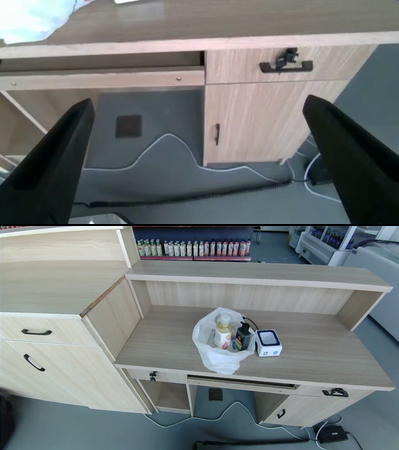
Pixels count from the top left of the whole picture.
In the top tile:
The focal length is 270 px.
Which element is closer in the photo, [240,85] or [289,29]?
[289,29]

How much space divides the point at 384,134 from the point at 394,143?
54 millimetres

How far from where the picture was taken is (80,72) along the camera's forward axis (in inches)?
22.69

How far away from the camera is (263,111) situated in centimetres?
72.8

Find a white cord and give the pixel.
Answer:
[168,135]

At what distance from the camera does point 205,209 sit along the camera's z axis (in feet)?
3.449

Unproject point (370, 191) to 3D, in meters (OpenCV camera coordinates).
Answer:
(0.051, 0.024, 0.083)

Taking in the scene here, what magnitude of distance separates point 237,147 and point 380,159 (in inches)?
33.34

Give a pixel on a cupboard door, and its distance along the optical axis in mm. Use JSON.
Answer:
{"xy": [259, 120], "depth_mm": 772}

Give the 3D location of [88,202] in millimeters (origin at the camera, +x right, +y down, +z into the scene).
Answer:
(-452, 369, 1046)

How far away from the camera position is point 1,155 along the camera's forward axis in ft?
3.251

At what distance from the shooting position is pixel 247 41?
492mm

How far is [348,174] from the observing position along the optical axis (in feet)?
0.309

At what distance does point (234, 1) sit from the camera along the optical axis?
0.539 meters

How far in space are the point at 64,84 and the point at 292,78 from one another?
1.701ft

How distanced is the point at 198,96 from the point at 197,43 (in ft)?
2.785

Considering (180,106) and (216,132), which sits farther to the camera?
(180,106)

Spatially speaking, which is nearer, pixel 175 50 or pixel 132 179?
pixel 175 50

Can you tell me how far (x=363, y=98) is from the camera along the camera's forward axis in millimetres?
1381
